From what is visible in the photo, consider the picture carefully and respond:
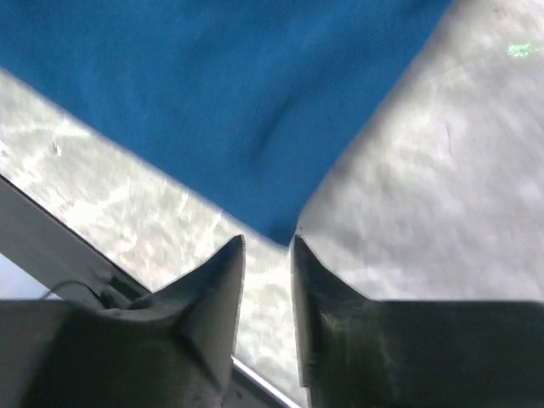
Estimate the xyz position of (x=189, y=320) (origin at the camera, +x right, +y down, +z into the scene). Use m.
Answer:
(-0.017, 0.022, 0.062)

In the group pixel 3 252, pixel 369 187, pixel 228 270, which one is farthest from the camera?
pixel 3 252

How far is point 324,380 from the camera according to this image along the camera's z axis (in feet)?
0.199

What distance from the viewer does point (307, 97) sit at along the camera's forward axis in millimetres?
134

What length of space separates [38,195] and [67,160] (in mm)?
64

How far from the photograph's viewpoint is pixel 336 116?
0.135 m

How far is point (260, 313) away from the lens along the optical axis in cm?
23.3

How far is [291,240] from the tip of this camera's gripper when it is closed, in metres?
0.029

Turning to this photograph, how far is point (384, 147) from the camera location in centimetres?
13.9

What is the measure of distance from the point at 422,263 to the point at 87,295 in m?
0.301

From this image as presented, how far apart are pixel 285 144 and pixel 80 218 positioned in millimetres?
190

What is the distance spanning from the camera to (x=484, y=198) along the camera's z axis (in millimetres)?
135

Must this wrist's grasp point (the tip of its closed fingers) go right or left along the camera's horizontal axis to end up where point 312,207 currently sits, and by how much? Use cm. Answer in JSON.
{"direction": "right", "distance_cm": 2.2}

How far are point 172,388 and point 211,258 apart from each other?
55mm

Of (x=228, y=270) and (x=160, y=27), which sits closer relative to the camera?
(x=228, y=270)

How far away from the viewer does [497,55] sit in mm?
108

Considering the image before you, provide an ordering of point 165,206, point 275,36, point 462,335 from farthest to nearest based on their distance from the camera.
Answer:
point 165,206
point 275,36
point 462,335

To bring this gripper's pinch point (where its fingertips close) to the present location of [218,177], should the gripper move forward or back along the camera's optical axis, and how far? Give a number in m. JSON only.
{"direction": "forward", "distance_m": 0.022}

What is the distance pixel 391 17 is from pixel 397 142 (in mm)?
46

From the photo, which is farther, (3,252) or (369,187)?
(3,252)

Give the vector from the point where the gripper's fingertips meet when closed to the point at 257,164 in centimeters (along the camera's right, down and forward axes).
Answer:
(-0.5, -3.6, 0.9)

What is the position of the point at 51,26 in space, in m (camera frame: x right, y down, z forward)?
(-0.113, -0.087, 0.164)

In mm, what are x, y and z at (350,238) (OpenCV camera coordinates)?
(36, 18, 170)

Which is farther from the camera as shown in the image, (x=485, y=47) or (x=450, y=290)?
(x=450, y=290)

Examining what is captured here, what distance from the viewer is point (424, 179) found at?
0.458 feet

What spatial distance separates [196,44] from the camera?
0.460ft

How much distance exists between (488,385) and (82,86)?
0.206 metres
